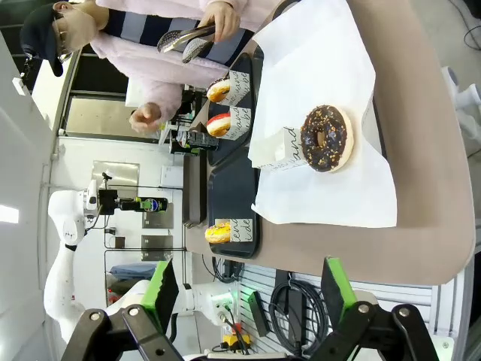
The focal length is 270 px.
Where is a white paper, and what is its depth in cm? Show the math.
Location: (239, 79)
Endpoints: (230, 105), (242, 72)
Span in pixels = sqrt((242 - 230)**2 + (105 - 72)**2) = 35 px
Actual span ~ 9.1 cm
Depth = focal length * actual span / span in pixels = 270 * 9.1 / 35 = 70.2 cm
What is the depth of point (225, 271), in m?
1.059
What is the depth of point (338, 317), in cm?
9.7
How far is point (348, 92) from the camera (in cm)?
32.7
